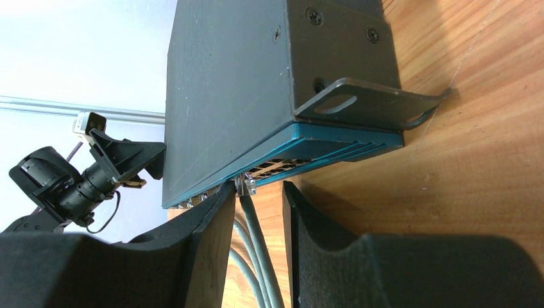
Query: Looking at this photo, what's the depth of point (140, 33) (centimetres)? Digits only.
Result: 55.5
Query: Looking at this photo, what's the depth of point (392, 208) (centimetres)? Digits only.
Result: 9.5
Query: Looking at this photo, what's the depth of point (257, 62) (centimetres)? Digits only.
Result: 9.8
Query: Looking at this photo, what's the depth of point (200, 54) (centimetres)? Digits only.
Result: 20.6
